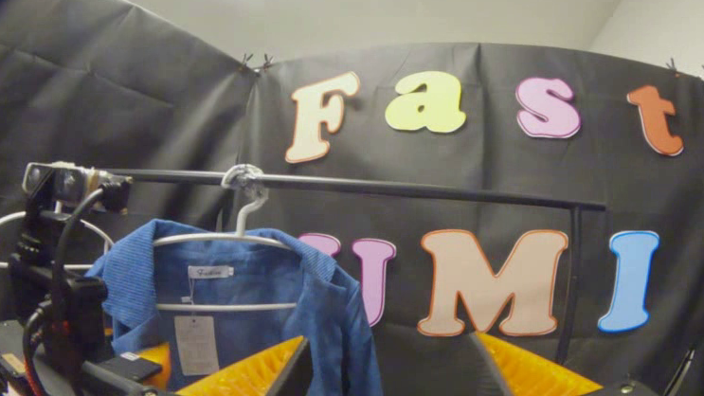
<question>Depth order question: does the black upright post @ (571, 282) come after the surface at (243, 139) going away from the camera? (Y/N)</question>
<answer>N.</answer>
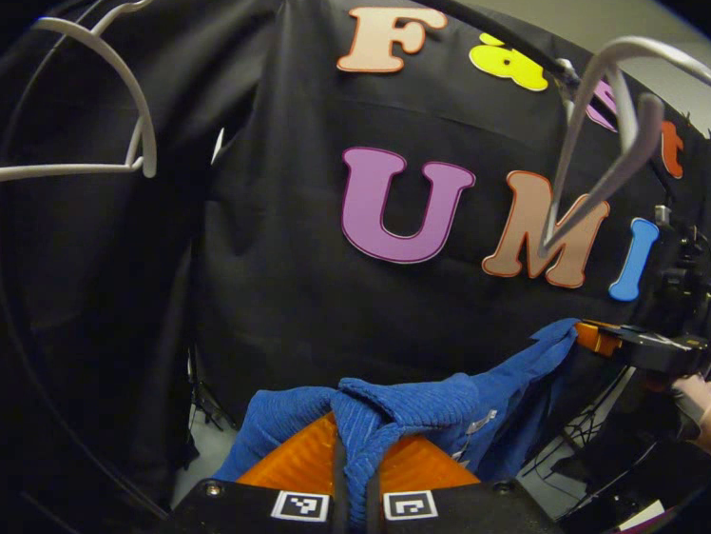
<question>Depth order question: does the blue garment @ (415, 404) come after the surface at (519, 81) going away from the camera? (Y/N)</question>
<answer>N.</answer>
